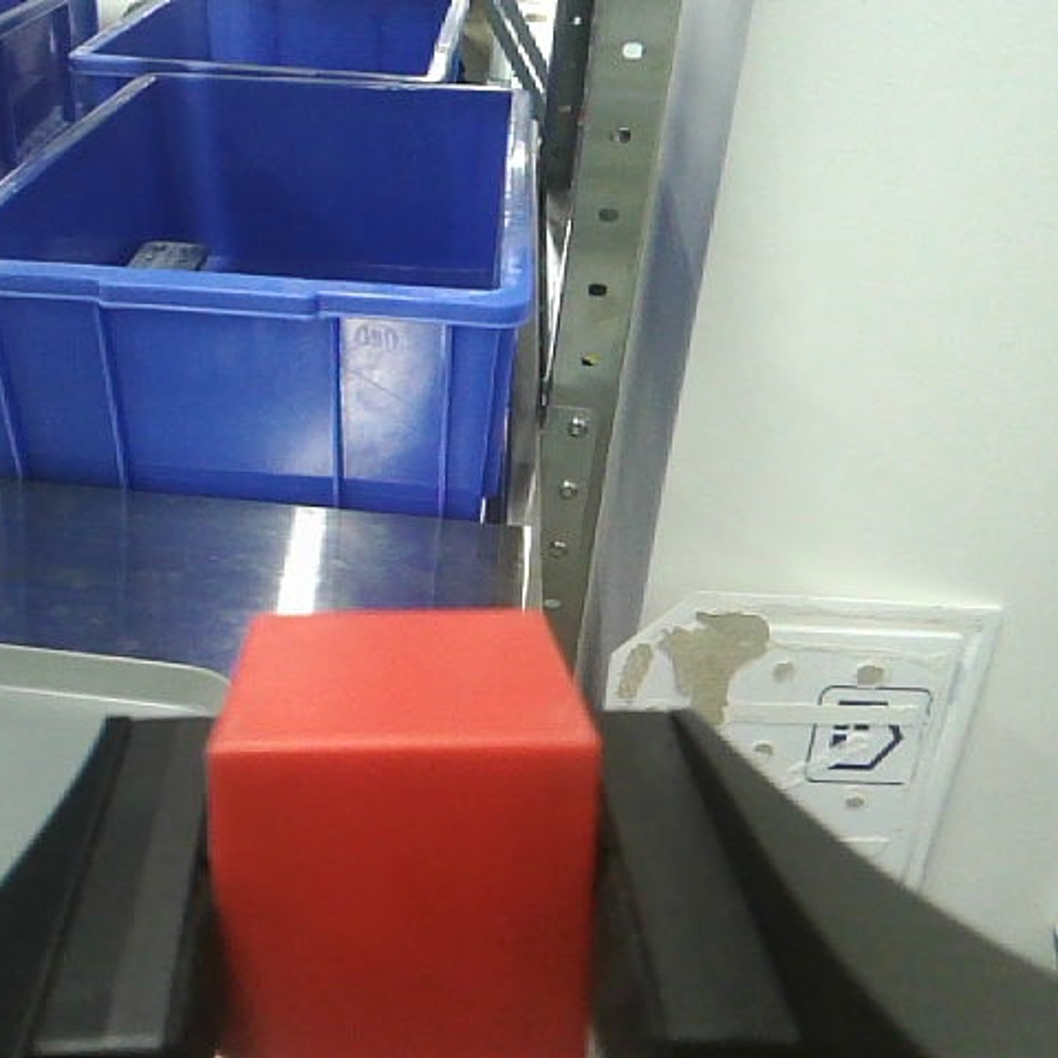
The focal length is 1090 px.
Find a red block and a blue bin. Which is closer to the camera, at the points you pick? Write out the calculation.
Red block: pixel (406, 759), depth ≈ 8.9 cm
Blue bin: pixel (327, 364), depth ≈ 61.3 cm
Comparison: 8.9 < 61.3
Closer to the camera: red block
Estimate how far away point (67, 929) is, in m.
0.081
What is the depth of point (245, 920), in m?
0.091
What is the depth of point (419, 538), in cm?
61.6
